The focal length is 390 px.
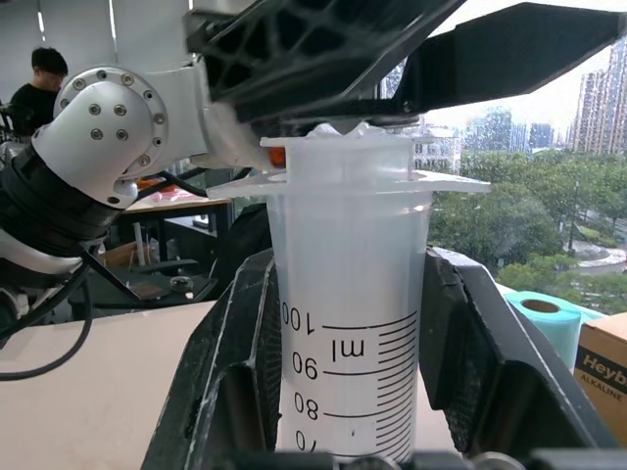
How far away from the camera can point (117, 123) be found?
183mm

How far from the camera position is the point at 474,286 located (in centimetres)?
7.1

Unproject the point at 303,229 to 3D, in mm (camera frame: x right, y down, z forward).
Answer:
(-1, -1, 76)

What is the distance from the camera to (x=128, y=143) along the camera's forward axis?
189mm

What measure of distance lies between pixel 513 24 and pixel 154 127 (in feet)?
0.523

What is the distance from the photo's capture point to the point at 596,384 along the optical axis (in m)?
0.306

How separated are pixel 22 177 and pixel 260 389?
18.9 centimetres

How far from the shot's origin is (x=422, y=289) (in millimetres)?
83

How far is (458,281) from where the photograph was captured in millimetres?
73

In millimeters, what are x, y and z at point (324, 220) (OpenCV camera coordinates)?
(3, -3, 73)

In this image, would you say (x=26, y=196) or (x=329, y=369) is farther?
(x=26, y=196)

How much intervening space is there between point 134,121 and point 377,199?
15.8 cm

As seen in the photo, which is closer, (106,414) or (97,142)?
(97,142)

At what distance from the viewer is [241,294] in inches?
2.99

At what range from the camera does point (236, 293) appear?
0.076 m

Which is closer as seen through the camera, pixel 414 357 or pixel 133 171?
pixel 414 357

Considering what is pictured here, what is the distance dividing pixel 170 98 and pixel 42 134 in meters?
0.065

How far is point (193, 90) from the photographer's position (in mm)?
189

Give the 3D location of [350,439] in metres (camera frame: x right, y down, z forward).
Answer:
(0.009, 0.044, 0.082)

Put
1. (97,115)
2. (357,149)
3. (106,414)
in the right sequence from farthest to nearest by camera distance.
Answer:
1. (106,414)
2. (97,115)
3. (357,149)

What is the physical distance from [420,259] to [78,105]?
0.179 metres

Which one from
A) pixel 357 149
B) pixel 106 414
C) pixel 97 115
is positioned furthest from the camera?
pixel 106 414
